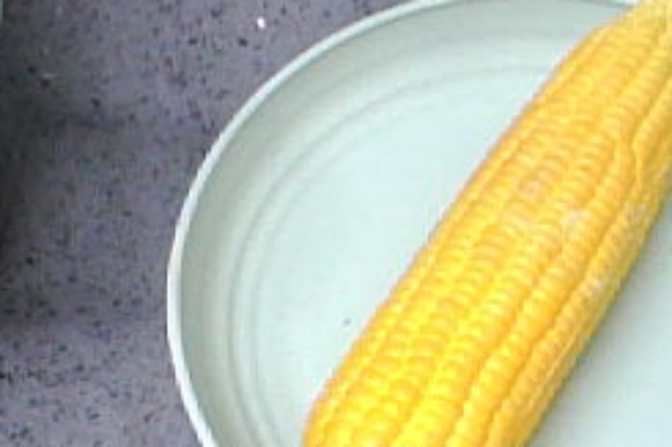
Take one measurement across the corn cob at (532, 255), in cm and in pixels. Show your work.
True size ~ 4.5 cm
Opposite edges: (454, 203), (606, 304)
Size in pixels = sqrt((606 - 454)**2 + (304 - 203)**2) = 182 px
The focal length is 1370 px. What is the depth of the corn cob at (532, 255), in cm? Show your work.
Depth = focal length * true size / size in pixels = 1370 * 4.5 / 182 = 33.9 cm
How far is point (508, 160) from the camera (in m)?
0.34
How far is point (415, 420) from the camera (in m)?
0.31
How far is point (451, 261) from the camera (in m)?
0.33
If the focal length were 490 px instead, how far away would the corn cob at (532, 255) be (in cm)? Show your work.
Depth = focal length * true size / size in pixels = 490 * 4.5 / 182 = 12.1 cm
